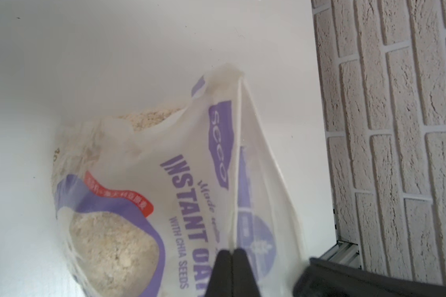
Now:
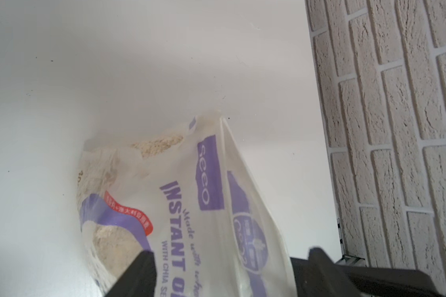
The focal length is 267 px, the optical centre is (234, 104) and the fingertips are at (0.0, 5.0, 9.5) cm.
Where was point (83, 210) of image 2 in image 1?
[59, 194]
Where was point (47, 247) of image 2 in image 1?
[15, 238]
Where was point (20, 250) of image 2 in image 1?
out of view
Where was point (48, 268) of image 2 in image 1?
[16, 262]
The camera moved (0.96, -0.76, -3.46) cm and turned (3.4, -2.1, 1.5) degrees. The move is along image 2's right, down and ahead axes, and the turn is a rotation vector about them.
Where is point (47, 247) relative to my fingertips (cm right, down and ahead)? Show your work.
In image 1: (15, 238)
Lens distortion: small
Without the rotation = (15, 238) rotated by (-3.4, 2.1, -1.5) degrees = (28, 260)
Shift in x = 28 - 47 = -19 px
Pixels from centre = 28 - 234 = -206 px
Depth = (focal length · move right - pixels from centre · move ahead) / shift = (267 · 0.96 - (-206) · (-3.46)) / (-19) = (256.32 - 712.76) / (-19) = -456.44 / (-19) = 24.0 cm
Right of the camera ≈ -16.8 cm
Down from the camera ≈ 12.0 cm
From the fingertips = (right, down, depth) - fingertips = (-16.8, 12.0, 24.0) - (0.0, 5.0, 9.5) = (-16.8, 7.0, 14.5) cm
Between the fingers? no
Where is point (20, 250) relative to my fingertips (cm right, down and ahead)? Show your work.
In image 1: out of view, so can't triangulate
Depth by eye ≈ 22.2 cm
Right of the camera ≈ -17.9 cm
Down from the camera ≈ 11.4 cm
From the fingertips = (right, down, depth) - fingertips = (-17.9, 11.4, 22.2) - (0.0, 5.0, 9.5) = (-17.9, 6.4, 12.7) cm
Between the fingers? no
